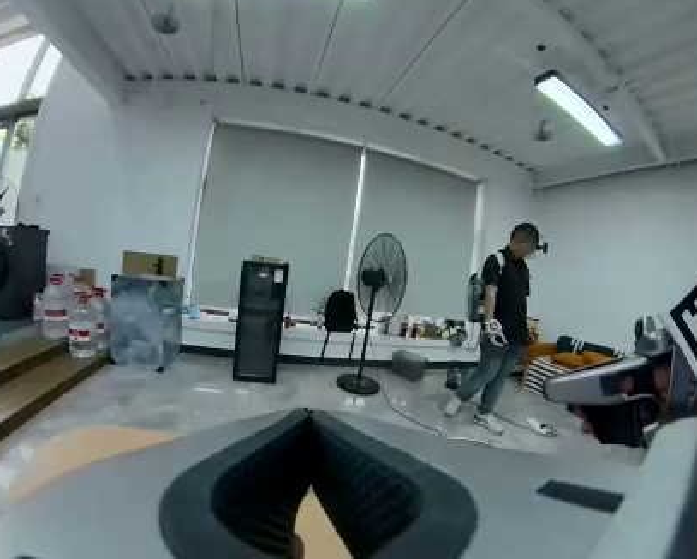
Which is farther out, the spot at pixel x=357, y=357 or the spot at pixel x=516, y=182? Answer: The spot at pixel x=516, y=182.
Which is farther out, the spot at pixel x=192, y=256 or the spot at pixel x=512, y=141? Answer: The spot at pixel x=512, y=141.
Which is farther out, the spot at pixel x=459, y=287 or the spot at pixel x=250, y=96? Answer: The spot at pixel x=459, y=287.
